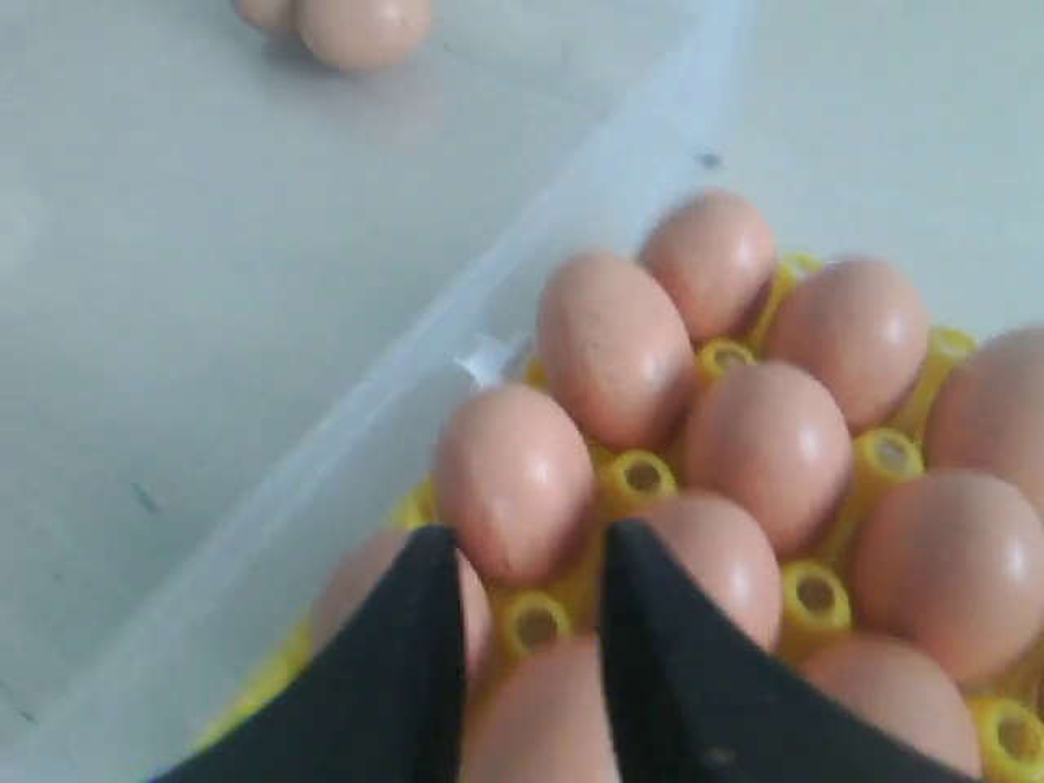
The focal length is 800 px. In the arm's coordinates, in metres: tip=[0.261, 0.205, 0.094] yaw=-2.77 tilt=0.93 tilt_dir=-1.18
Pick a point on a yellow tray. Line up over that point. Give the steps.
Yellow tray: pixel (635, 478)
Where the gripper would land: (523, 664)
Offset right in the picture: about 0.029 m
Offset up in the picture: about 0.052 m
Picture right, in the arm's axes = (cos(yaw), sin(yaw)) = (cos(-2.77), sin(-2.77)) = (-0.932, -0.363)
Picture up, in the arm's axes = (-sin(yaw), cos(yaw)) = (0.363, -0.932)
Move = offset right * picture right + offset up * picture up = 0.029 * (-0.932, -0.363) + 0.052 * (0.363, -0.932) = (-0.008, -0.059) m
Goal = tip + move = (0.261, 0.205) + (-0.008, -0.059) = (0.253, 0.146) m
Length of the move = sqrt((-0.008)^2 + (-0.059)^2) = 0.060 m
Already lined up (within 0.02 m)? 0.060 >= 0.02, so no
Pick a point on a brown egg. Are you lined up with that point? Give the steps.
Brown egg: pixel (547, 718)
Where the gripper would land: (523, 664)
Offset right in the picture: about 0.005 m
Offset up in the picture: about -0.010 m
Picture right, in the arm's axes = (cos(yaw), sin(yaw)) = (cos(-2.77), sin(-2.77)) = (-0.932, -0.363)
Picture up, in the arm's axes = (-sin(yaw), cos(yaw)) = (0.363, -0.932)
Move = offset right * picture right + offset up * picture up = 0.005 * (-0.932, -0.363) + (-0.010) * (0.363, -0.932) = (-0.008, 0.008) m
Goal = tip + move = (0.261, 0.205) + (-0.008, 0.008) = (0.253, 0.213) m
Length of the move = sqrt((-0.008)^2 + 0.008^2) = 0.011 m
Lined up (within 0.02 m)? 0.011 < 0.02, so yes
